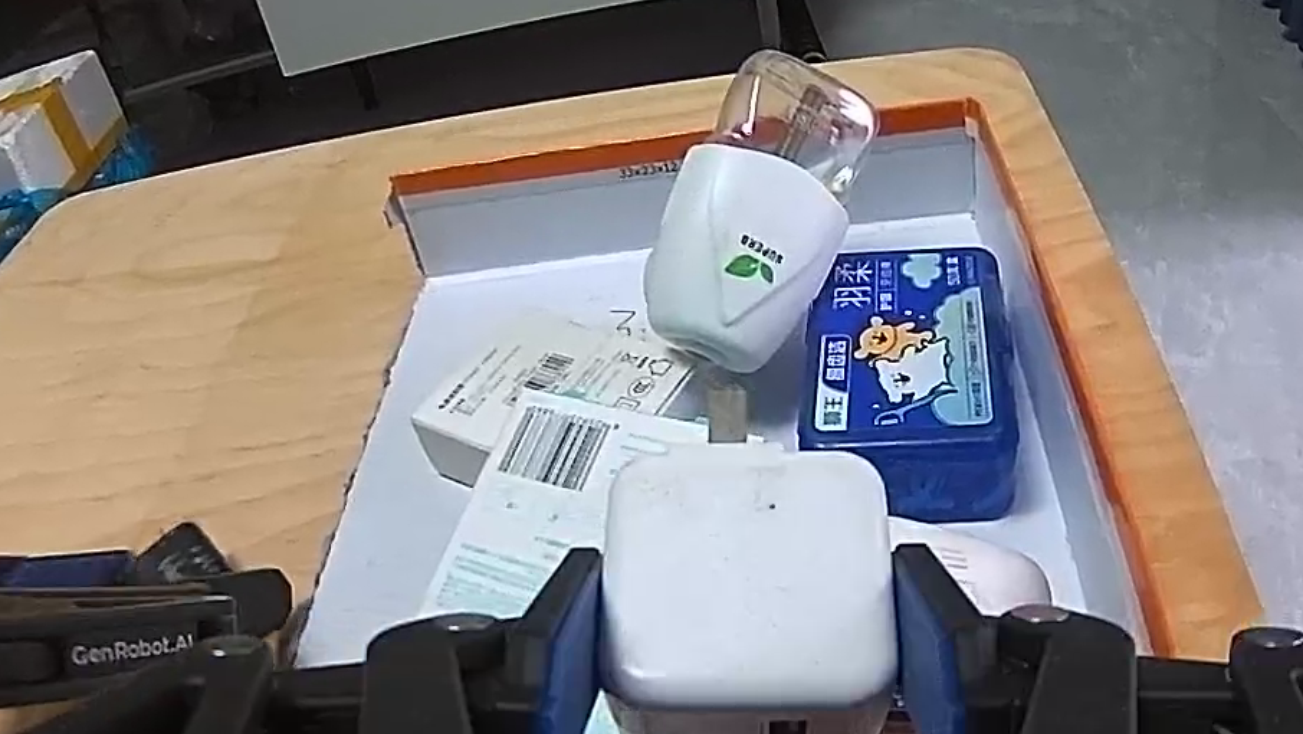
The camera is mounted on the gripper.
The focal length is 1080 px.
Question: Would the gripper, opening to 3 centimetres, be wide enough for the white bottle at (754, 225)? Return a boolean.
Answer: False

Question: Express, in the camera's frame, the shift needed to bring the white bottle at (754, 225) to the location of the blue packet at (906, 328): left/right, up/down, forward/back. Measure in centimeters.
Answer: 4.5 centimetres to the right, 3.0 centimetres down, 0.3 centimetres forward.

